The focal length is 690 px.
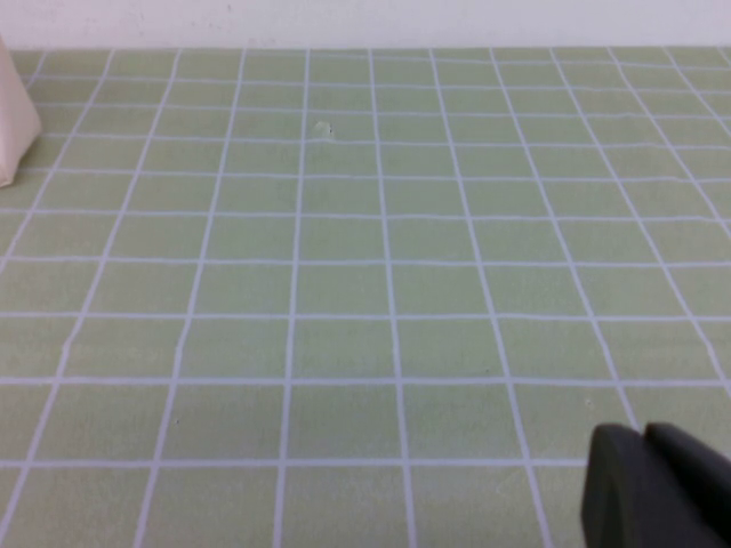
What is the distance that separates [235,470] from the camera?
0.964 feet

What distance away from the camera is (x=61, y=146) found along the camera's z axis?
46.3cm

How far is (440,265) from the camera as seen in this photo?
0.401m

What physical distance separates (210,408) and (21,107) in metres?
0.249

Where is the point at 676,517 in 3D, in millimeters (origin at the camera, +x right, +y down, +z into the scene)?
(38, 28, 84)

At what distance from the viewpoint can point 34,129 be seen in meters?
0.453

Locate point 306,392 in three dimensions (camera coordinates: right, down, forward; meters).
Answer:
(-0.027, 0.049, 0.327)

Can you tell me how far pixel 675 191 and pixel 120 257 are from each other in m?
0.360

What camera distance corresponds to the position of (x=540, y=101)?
0.556m

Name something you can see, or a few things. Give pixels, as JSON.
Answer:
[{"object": "pencil case", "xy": [14, 120]}]

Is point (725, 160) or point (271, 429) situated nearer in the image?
point (271, 429)

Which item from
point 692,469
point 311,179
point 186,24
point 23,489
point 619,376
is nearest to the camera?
point 692,469

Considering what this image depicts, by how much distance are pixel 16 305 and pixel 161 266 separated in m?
0.074

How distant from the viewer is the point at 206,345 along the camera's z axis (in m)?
0.344

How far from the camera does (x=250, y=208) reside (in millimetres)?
429

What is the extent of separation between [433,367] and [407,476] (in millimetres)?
64

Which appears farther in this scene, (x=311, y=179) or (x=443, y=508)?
(x=311, y=179)

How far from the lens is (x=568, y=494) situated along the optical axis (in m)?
0.297
